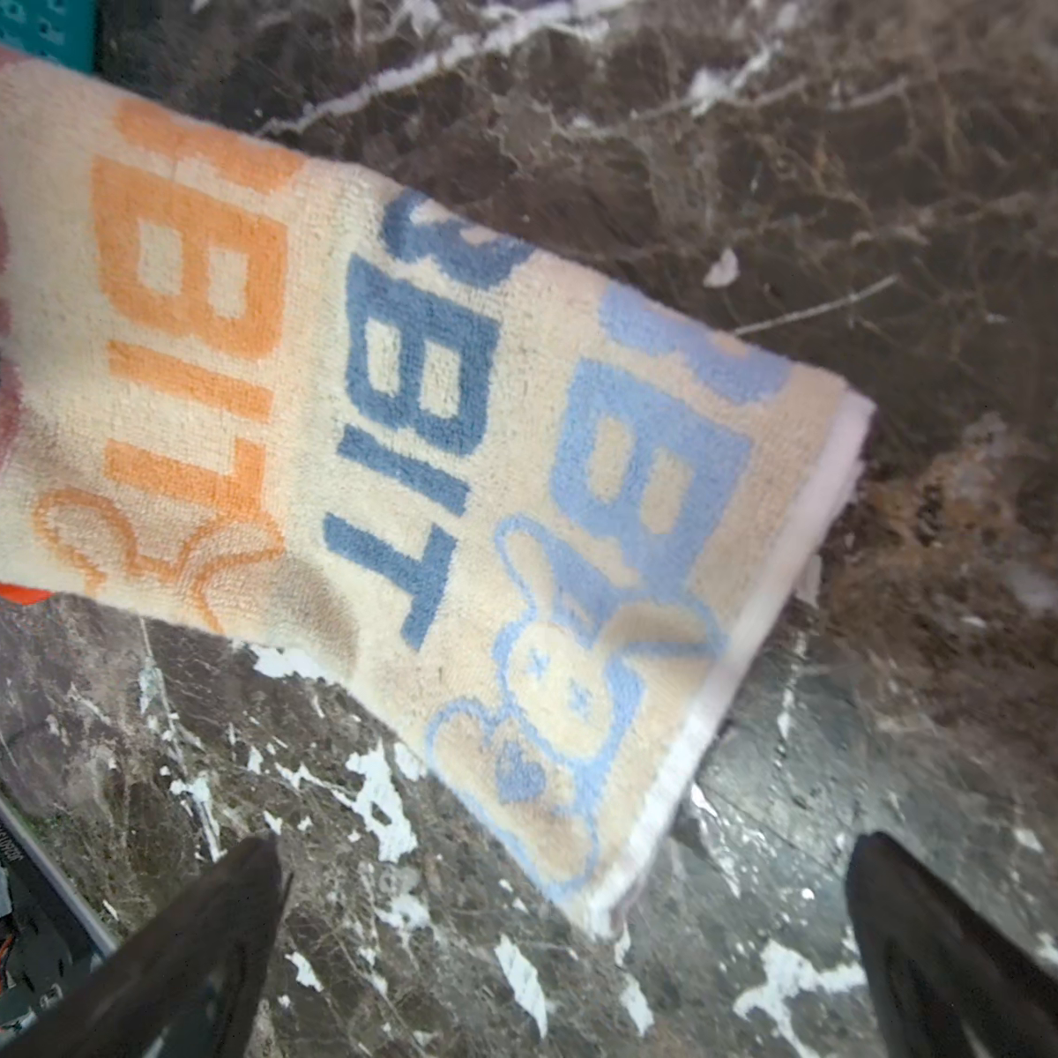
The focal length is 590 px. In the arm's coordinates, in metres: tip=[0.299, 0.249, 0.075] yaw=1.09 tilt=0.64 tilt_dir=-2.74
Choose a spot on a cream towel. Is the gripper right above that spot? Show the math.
Cream towel: pixel (339, 431)
Spot straight below the gripper: (659, 752)
Offset right in the picture ≈ -0.083 m
Offset up in the picture ≈ 0.070 m
Picture right, in the arm's axes = (cos(yaw), sin(yaw)) = (cos(1.09), sin(1.09)) = (0.462, 0.887)
Picture up, in the arm's axes = (-sin(yaw), cos(yaw)) = (-0.887, 0.462)
Move = offset right × picture right + offset up × picture up = -0.083 × (0.462, 0.887) + 0.070 × (-0.887, 0.462) = (-0.100, -0.041) m
Goal = tip + move = (0.299, 0.249) + (-0.100, -0.041) = (0.199, 0.208) m
Length of the move = √((-0.100)² + (-0.041)²) = 0.108 m
Lined up (within 0.02 m)? 0.108 ≥ 0.02, so no
